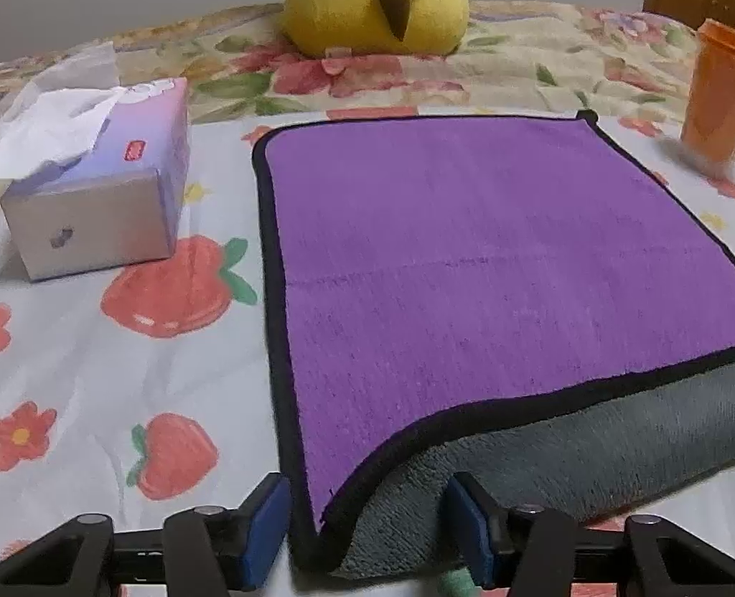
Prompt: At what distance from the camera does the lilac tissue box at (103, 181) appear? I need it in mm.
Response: 238 millimetres.

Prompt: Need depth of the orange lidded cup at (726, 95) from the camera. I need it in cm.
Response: 35.6 centimetres.

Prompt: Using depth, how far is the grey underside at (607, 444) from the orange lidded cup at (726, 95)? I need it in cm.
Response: 37.2 centimetres.

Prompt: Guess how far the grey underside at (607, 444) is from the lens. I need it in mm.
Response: 164 millimetres.

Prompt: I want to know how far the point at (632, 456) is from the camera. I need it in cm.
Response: 16.5 centimetres.

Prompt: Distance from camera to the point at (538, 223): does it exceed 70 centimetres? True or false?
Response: False.

